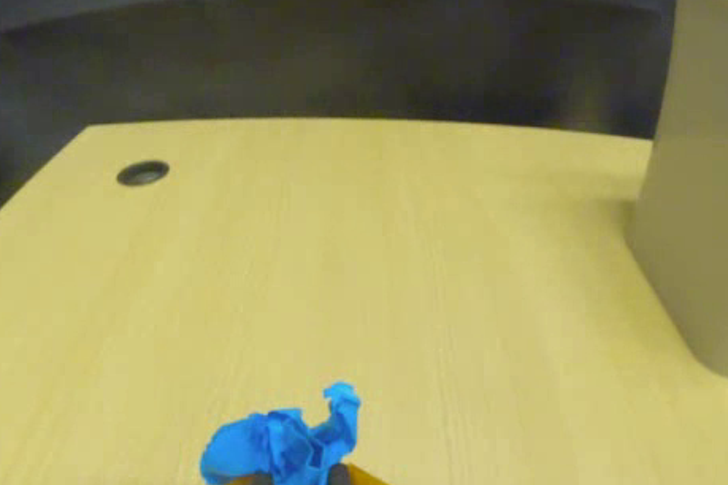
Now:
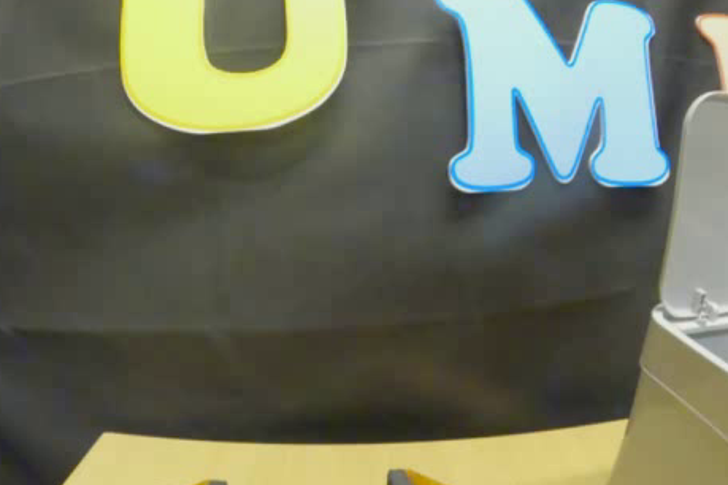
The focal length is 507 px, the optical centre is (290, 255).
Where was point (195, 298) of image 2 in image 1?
out of view
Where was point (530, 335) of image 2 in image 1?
[562, 29]
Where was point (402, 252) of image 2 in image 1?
out of view
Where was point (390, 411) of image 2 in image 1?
[409, 96]
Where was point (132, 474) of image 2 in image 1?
[119, 162]
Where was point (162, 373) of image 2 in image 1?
[156, 51]
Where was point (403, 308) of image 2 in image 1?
out of view
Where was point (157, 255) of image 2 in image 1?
out of view
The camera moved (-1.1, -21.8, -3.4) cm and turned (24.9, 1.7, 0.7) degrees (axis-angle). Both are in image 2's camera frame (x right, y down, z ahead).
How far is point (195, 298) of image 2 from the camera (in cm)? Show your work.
Match in image 1: out of view, so can't triangulate
Depth ≈ 68.3 cm
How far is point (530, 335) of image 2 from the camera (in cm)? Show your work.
Match in image 1: (562, 29)
Lens distortion: too large to triangulate
Depth ≈ 68.8 cm
